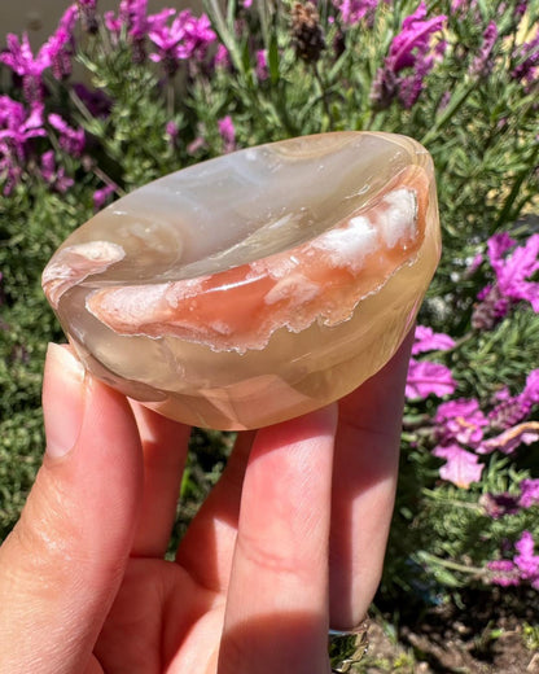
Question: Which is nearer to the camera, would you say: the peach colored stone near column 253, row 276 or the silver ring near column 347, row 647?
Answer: The peach colored stone.

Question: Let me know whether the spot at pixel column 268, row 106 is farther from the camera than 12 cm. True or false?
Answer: True.

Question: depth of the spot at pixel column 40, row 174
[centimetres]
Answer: Roughly 32.9 cm.

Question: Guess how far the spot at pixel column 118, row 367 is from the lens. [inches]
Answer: Roughly 7.1 in.

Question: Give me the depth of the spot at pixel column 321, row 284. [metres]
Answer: Roughly 0.172 m.

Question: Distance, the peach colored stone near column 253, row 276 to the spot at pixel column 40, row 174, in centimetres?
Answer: Roughly 17.7 cm.

